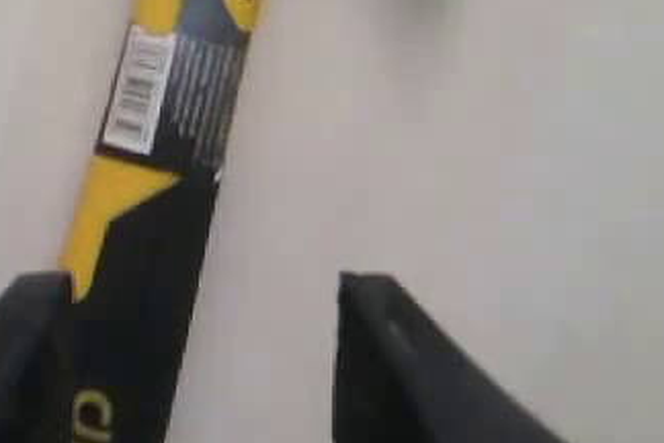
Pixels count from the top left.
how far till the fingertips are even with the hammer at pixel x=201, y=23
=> Approximately 3.0 inches
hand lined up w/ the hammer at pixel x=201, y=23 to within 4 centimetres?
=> Yes
